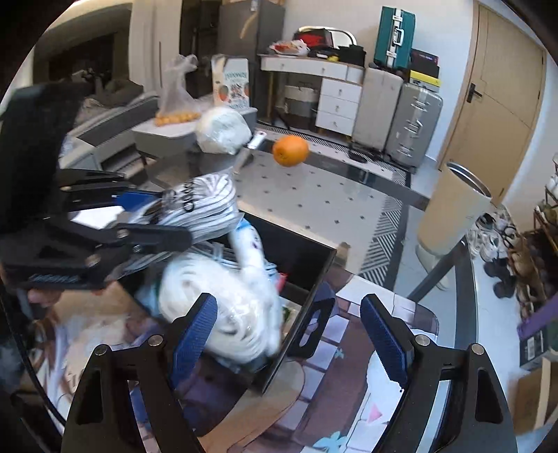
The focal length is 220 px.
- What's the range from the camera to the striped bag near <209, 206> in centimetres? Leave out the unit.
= 12.7
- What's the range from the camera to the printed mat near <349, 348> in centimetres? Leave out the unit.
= 17.8
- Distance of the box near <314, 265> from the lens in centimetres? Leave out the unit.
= 18.2
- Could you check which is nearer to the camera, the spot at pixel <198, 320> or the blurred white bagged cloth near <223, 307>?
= spot at pixel <198, 320>
